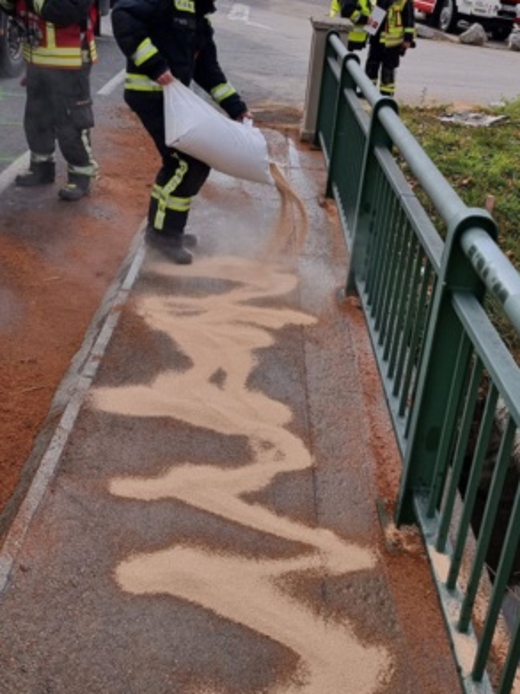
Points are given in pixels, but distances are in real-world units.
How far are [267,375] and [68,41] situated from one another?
10.7 feet

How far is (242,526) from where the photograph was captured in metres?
2.83

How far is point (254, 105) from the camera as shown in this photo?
393 inches

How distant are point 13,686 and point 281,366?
1.98 m

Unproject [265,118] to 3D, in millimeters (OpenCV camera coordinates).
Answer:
(59, -2506, 9313)

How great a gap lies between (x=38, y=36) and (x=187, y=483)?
4007 mm

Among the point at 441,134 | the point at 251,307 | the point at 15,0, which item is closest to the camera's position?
the point at 251,307

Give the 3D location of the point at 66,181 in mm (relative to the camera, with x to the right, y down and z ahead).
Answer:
(-1480, -1266, 6580)

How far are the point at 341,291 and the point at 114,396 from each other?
1.70 m

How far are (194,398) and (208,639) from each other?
130 centimetres

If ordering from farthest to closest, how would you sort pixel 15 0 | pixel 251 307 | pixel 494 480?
pixel 15 0, pixel 251 307, pixel 494 480

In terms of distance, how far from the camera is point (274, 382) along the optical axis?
12.3 ft

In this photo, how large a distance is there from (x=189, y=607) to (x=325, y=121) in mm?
5329

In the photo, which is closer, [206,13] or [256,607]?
[256,607]

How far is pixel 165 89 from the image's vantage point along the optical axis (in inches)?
177

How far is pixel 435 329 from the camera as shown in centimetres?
252

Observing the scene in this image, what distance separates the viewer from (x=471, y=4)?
897 inches

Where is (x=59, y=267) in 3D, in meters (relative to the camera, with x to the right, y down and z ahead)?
(-1.17, -0.47, 5.04)

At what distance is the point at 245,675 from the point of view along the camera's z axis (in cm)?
227

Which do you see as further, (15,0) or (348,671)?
(15,0)

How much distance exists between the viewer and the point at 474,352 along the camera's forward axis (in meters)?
2.27

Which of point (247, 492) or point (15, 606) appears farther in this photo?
point (247, 492)

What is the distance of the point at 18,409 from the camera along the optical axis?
361 centimetres
